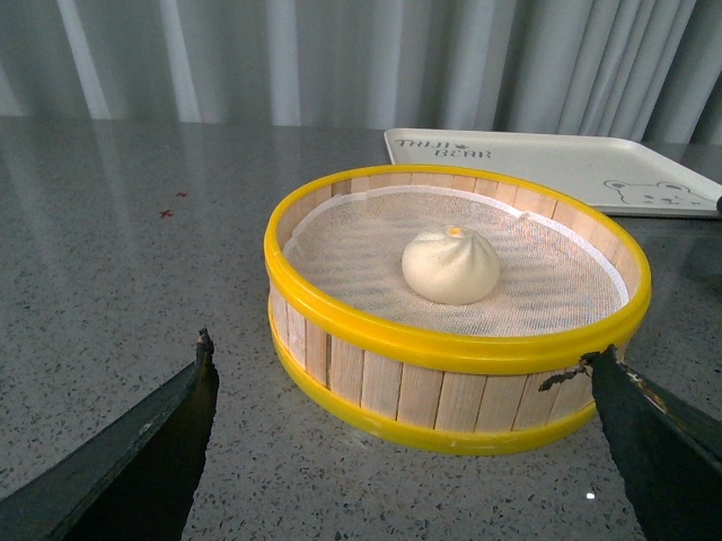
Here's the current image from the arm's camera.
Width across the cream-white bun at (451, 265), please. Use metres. 0.058 m
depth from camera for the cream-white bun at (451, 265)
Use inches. 10.0 in
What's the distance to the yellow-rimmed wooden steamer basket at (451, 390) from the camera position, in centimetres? 18.7 cm
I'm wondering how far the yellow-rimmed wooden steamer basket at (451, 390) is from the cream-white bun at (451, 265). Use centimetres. 8.6 cm
